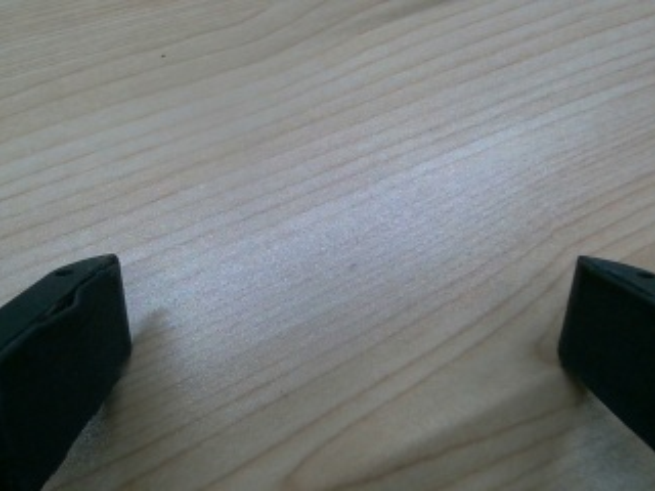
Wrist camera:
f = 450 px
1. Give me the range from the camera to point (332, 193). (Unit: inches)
4.5 in.
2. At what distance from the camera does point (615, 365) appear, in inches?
3.0 in.
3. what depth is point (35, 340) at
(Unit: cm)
5.8 cm.
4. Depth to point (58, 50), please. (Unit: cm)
13.3 cm.
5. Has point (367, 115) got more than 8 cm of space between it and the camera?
Yes.
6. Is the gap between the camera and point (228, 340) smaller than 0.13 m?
Yes.
